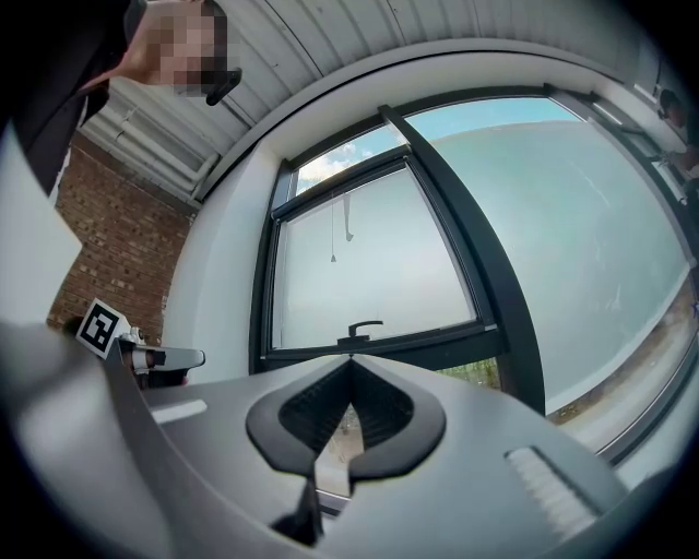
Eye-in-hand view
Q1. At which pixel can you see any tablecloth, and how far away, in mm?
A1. I can't spot any tablecloth.

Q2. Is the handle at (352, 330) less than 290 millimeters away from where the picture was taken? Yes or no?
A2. No

